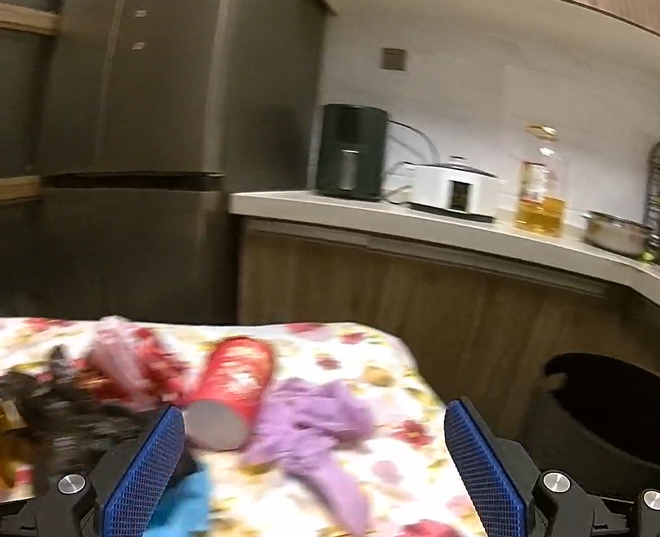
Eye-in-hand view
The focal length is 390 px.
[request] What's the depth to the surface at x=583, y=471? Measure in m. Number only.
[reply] 0.221
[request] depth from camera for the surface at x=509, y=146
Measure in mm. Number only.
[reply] 1255
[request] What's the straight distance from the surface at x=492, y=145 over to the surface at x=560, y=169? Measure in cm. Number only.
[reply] 30.2
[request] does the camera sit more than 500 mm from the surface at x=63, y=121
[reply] yes
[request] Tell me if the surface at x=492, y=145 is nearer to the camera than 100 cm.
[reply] no
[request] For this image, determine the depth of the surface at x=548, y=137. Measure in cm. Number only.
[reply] 102.5
